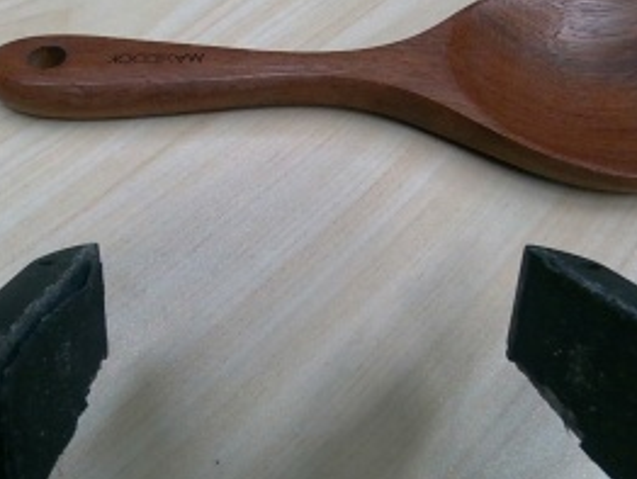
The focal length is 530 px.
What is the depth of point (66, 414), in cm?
7.8
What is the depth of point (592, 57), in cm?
16.3
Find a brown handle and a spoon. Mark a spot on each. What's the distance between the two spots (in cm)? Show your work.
Brown handle: pixel (74, 76), depth ~ 14.1 cm
Spoon: pixel (579, 76), depth ~ 16.0 cm
Offset across the image ~ 14.8 cm
Depth offset = 16.0 - 14.1 = 1.9 cm
Straight-line distance = sqrt(offset across the image**2 + depth offset**2) = sqrt(14.8**2 + 1.9**2) = 14.9 cm
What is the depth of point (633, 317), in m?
0.069
